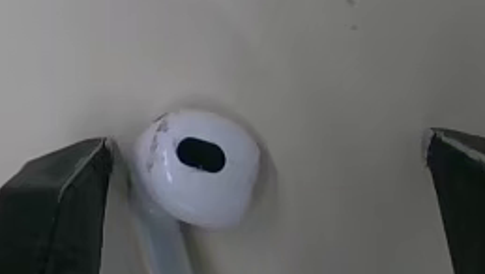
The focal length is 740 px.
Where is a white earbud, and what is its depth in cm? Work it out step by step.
Pixel: (195, 162)
Endpoints: (148, 271), (219, 114)
Apparent size = sqrt((219 - 148)^2 + (271 - 114)^2) = 172 px
Real size: about 2.4 cm
Distance from the camera = focal length * real size / apparent size = 740 * 2.4 / 172 = 10.3 cm
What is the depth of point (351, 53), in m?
0.10
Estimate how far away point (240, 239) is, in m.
0.10
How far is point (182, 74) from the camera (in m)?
0.10
